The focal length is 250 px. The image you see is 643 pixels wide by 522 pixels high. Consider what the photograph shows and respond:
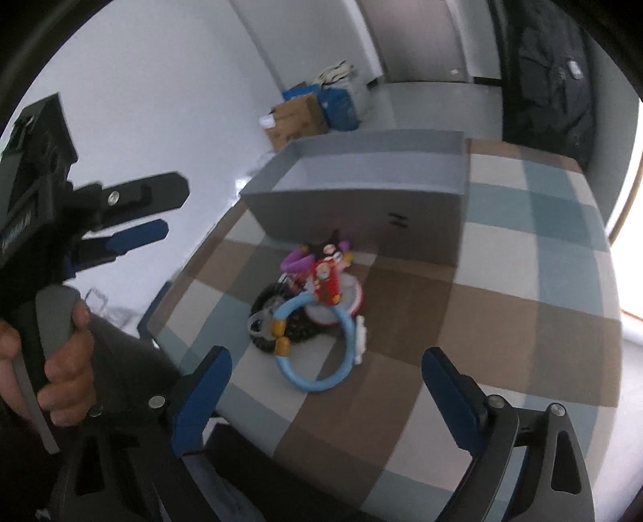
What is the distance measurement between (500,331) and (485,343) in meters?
0.013

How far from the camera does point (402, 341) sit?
0.480 feet

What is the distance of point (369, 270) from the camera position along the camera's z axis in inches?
7.34

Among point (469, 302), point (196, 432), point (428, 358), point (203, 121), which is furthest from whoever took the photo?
point (203, 121)

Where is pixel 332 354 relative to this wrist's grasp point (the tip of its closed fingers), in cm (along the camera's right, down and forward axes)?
(0.2, 1.3, 2.8)

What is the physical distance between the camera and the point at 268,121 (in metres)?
0.985

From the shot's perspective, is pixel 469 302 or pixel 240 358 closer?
pixel 469 302

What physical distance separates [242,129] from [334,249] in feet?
3.863

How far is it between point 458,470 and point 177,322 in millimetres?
278

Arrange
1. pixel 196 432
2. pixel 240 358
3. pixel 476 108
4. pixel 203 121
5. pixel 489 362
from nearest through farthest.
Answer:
pixel 196 432 < pixel 489 362 < pixel 240 358 < pixel 203 121 < pixel 476 108

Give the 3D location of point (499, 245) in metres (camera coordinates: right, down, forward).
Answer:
(0.132, -0.026, 0.156)

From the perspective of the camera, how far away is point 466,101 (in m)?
1.226

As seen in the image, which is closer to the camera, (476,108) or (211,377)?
(211,377)

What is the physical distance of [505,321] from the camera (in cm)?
12.6

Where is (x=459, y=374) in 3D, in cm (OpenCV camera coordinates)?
(4.8, 3.5, 7.7)

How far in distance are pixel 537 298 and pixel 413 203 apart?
10.9 cm

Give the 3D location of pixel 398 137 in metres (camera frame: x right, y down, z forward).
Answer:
(0.063, -0.127, 0.190)

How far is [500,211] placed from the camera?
17.3 cm

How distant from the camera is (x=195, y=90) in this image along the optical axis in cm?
72.7

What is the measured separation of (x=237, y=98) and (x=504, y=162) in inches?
47.44

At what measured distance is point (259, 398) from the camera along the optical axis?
0.153 metres

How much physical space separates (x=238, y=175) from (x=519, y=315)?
122.7 centimetres

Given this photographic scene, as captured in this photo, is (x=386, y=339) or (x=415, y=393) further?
(x=386, y=339)

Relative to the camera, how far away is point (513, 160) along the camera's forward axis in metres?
0.201

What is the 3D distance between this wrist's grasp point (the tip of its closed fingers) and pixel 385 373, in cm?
4.0

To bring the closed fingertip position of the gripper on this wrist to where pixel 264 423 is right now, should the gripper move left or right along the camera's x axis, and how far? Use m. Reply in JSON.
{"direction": "left", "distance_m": 0.044}

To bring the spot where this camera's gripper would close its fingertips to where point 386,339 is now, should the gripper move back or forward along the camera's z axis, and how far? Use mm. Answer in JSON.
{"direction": "forward", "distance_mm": 22}
